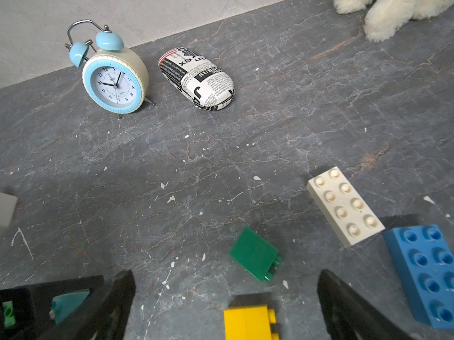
- Suppose the blue brick at <434, 276> is centered in the frame; which way should the camera turn to center the green brick at <254, 258> instead, left or right?
- Left.
- To have a horizontal scan of the image reach the yellow brick at <249, 322> only after the blue brick at <434, 276>, should it begin at the left or right edge?
- Right.
- With equal real widths, which would appear narrower in the image: the green brick at <254, 258> or the alarm clock?
- The alarm clock.
- The arm nudges the alarm clock directly toward the yellow brick at <249, 322>. In which image direction does the alarm clock move, right or left?
- Right.
- Poking the alarm clock so it moves away from the image's vertical centre line: right or left side?
- Right.
- When the gripper slides sideways to push the white brick at <345, 206>, which side of the gripper leads, left or right, from the camera's view?
- Right.
